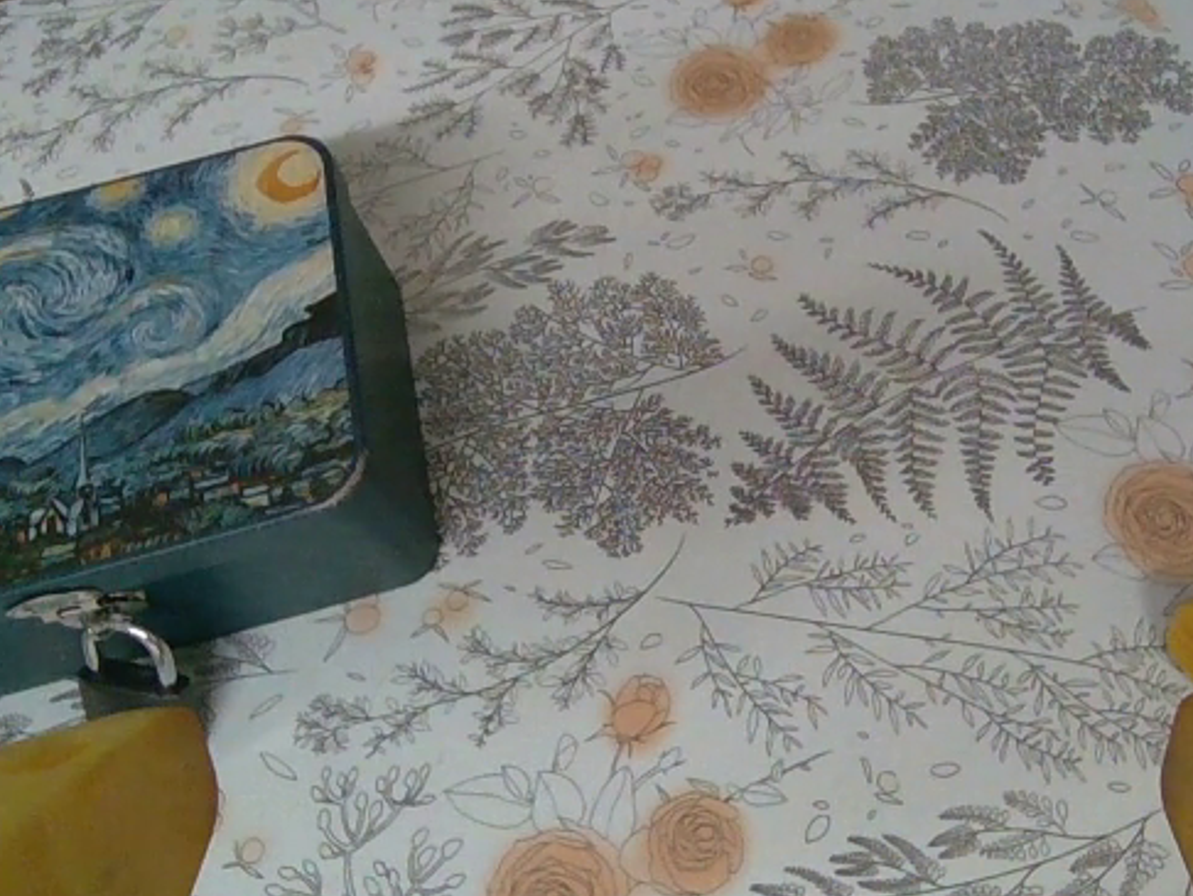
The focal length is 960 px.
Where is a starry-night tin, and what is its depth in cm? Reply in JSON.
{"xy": [148, 381], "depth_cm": 26.0}
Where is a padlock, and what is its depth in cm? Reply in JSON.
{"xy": [116, 683], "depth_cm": 26.8}
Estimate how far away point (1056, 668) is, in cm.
28.1
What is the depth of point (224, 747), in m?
0.29
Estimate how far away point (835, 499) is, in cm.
30.9
